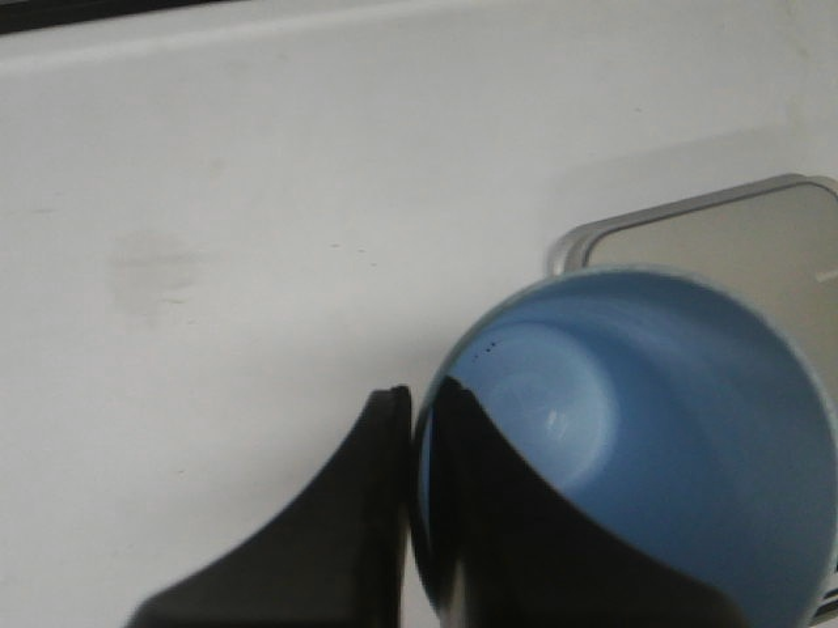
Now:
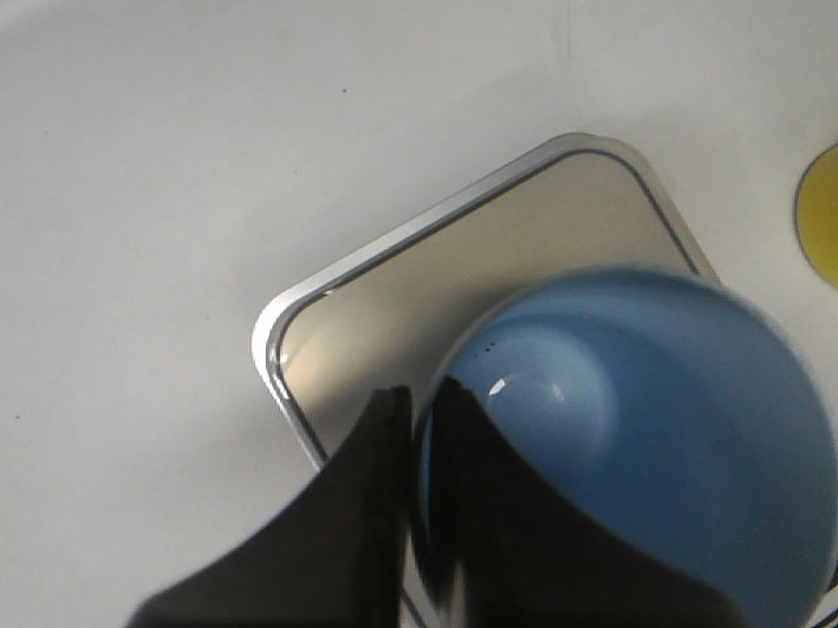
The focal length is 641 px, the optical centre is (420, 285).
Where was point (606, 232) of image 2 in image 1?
[818, 236]
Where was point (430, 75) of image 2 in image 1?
[692, 112]
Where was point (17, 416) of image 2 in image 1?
[373, 265]
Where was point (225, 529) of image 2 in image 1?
hidden
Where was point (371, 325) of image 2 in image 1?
[649, 255]
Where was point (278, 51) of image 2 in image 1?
[594, 72]
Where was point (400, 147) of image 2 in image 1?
[662, 154]
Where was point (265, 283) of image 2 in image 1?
[552, 221]
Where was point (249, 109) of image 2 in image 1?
[567, 104]
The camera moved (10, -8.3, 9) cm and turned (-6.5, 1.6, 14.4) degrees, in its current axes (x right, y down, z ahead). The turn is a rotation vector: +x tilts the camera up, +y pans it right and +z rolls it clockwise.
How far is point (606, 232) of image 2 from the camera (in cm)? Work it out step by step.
Match in image 1: (818, 236)
Lens distortion: small
With the camera's turn undone = (818, 236) rotated by (6.5, -1.6, -14.4) degrees = (769, 67)
Disparity in y = 67 − 232 = -165 px
Pixels from centre = 67 − 285 = -218 px
Depth = (focal length × move down − pixels from centre × move ahead) ÷ disparity = (641 × (-8.3) − (-218) × 9) ÷ (-165) = (-5320.3 − (-1962)) ÷ (-165) = -3358.3 ÷ (-165) = 20.4 cm
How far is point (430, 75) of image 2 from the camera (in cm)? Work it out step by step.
Match in image 1: (692, 112)
Lens distortion: small
With the camera's turn undone = (692, 112) rotated by (6.5, -1.6, -14.4) degrees = (620, -29)
Disparity in x = 620 − 430 = 190 px
Pixels from centre = 620 − 420 = 200 px
Depth = (focal length × move right − pixels from centre × move ahead) ÷ disparity = (641 × 10 − 200 × 9) ÷ 190 = (6410 − 1800) ÷ 190 = 4610 ÷ 190 = 24.3 cm
